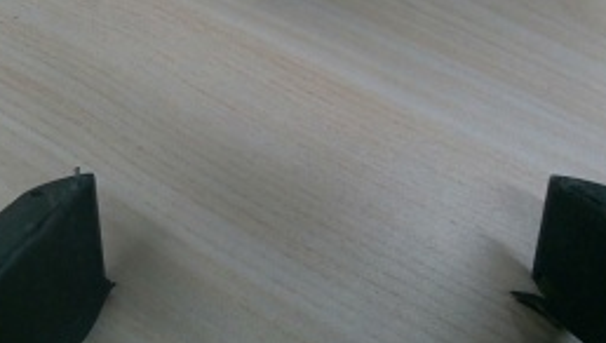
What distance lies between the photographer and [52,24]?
127 millimetres

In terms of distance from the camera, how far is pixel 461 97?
0.405 ft

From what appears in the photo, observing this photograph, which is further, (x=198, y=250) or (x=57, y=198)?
(x=198, y=250)

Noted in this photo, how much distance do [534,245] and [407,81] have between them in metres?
0.047

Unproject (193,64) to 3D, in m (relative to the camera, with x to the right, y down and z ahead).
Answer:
(-0.027, -0.026, 0.124)

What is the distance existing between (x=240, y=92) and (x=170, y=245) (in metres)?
0.040

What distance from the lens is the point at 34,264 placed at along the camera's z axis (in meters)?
0.065

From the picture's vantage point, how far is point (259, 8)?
0.133 metres

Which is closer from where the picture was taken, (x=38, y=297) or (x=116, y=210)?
(x=38, y=297)

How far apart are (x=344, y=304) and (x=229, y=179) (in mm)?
35

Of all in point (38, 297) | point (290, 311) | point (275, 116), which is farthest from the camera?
point (275, 116)

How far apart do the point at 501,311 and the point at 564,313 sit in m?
0.017

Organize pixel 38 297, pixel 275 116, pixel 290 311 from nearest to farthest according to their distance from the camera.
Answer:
pixel 38 297
pixel 290 311
pixel 275 116

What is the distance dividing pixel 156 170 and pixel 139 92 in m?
0.022

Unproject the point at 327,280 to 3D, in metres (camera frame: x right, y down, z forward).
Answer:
(0.005, 0.022, 0.101)

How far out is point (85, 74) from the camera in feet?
0.395

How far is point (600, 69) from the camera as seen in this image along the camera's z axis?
130 millimetres

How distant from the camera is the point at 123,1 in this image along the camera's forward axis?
132 mm

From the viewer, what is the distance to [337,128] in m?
0.118

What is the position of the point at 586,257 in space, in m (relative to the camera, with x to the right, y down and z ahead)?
(0.043, 0.013, 0.080)

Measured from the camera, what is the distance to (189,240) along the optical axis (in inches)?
4.06

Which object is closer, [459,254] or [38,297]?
[38,297]

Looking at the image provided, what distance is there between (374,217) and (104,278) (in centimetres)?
5.6
